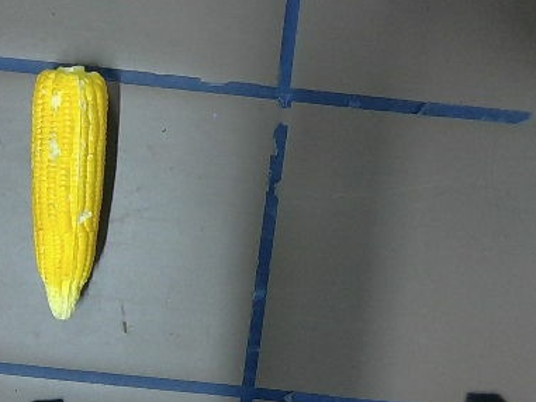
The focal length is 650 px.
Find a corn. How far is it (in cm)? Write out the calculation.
Position in the image: (69, 94)
Edge pixels: (60, 318), (71, 68)
Size in the image = sqrt((71 - 60)^2 + (318 - 68)^2) = 250 px
Real size: about 18.7 cm
Depth = focal length * real size / size in the image = 650 * 18.7 / 250 = 48.6 cm
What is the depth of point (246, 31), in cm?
47.6
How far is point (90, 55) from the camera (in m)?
0.48
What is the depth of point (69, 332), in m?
0.51
